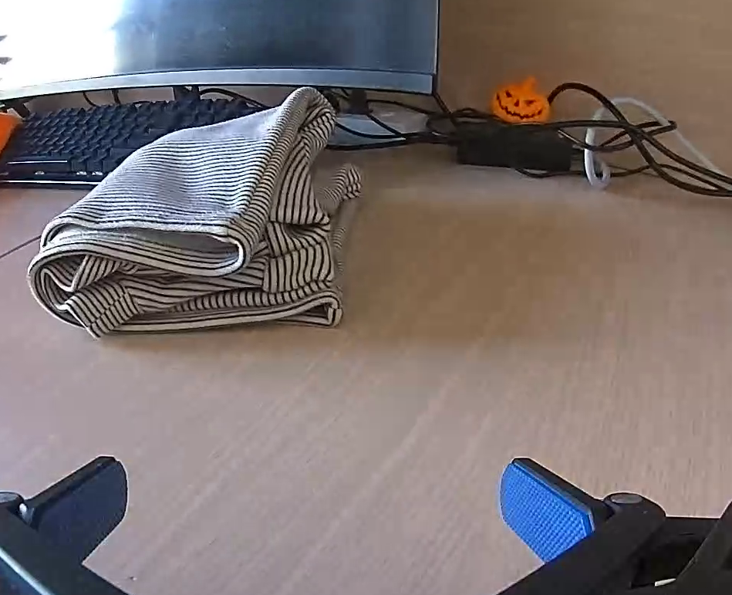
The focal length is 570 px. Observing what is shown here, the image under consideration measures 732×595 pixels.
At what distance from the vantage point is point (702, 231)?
41.3 centimetres

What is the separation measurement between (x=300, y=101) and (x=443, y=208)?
14.3cm

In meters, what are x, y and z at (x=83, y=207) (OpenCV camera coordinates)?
(-0.158, -0.053, 0.296)

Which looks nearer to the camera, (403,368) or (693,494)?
(693,494)

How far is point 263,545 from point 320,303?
0.135 m

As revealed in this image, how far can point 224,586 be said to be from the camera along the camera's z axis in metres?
0.172

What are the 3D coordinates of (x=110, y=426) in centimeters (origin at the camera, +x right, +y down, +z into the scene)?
(-11.5, 5.8, 23.8)

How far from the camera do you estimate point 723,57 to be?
1.430ft

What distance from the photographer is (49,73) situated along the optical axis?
63.0 cm

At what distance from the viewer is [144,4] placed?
20.38 inches

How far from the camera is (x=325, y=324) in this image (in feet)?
1.008

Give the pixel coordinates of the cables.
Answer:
(692, 167)

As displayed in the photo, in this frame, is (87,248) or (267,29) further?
(267,29)

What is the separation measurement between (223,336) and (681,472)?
0.771 ft

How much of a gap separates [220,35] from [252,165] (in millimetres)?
256

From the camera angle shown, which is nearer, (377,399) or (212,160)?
(377,399)

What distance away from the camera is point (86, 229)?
0.283m

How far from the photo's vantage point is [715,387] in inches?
10.00
